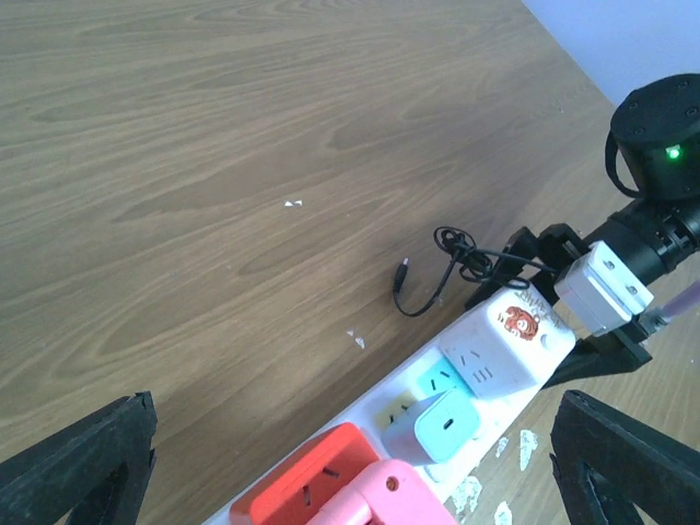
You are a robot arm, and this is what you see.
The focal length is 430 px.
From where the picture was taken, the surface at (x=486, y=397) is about 28.6 cm away.
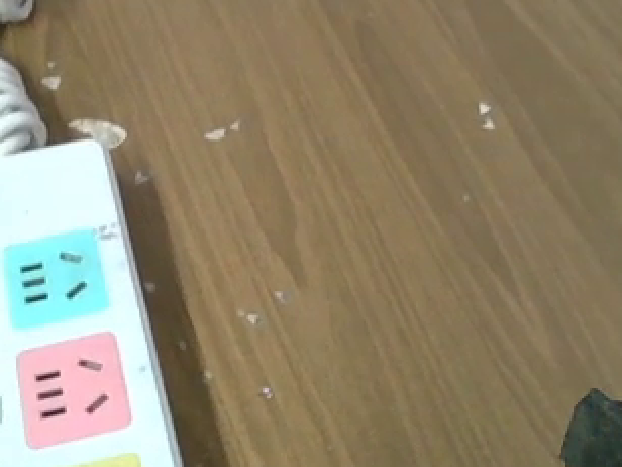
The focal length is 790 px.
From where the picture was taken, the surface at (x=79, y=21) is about 38.0 cm away.
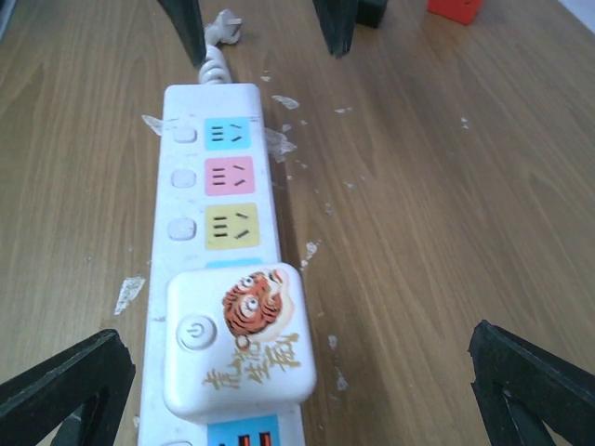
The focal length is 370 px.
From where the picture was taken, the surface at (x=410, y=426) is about 20.8 cm away.
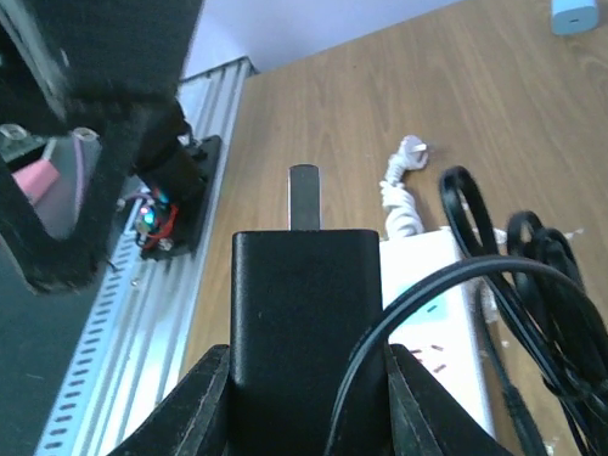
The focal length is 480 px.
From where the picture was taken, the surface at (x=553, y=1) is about 50.2 cm away.
